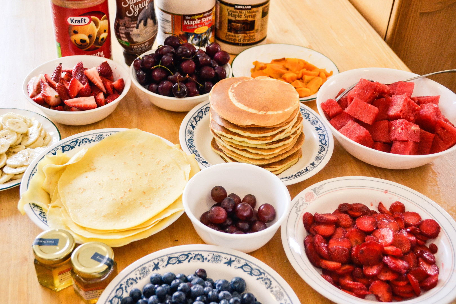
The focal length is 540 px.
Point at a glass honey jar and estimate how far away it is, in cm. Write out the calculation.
Location: (53, 258)
Opposite edges: (53, 229), (55, 290)
Size in pixels = √((55 - 53)² + (290 - 229)²) = 61 px
True size ≈ 7.2 cm
Depth = focal length · true size / size in pixels = 540 · 7.2 / 61 = 63.7 cm
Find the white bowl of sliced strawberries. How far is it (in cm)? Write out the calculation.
Location: (77, 88)
Opposite edges: (24, 91), (129, 85)
Size in pixels = √((129 - 24)² + (91 - 85)²) = 105 px
True size ≈ 17.1 cm
Depth = focal length · true size / size in pixels = 540 · 17.1 / 105 = 87.9 cm
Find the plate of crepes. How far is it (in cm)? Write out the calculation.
Location: (108, 186)
Opposite edges: (20, 194), (198, 171)
Size in pixels = √((198 - 20)² + (194 - 171)²) = 179 px
True size ≈ 24.7 cm
Depth = focal length · true size / size in pixels = 540 · 24.7 / 179 = 74.5 cm
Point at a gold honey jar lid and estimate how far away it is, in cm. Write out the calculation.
Location: (92, 259)
Opposite edges: (71, 263), (113, 256)
Size in pixels = √((113 - 71)² + (263 - 256)²) = 43 px
True size ≈ 4.9 cm
Depth = focal length · true size / size in pixels = 540 · 4.9 / 43 = 61.5 cm
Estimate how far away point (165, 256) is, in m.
0.675
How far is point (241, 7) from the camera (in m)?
1.024
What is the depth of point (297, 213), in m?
0.735
